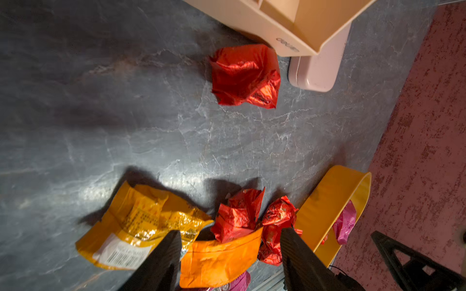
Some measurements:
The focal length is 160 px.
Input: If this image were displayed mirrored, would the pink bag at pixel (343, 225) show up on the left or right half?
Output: left
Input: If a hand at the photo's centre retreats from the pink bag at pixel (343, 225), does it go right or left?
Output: left
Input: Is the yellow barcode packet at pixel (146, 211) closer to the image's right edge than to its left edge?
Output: no
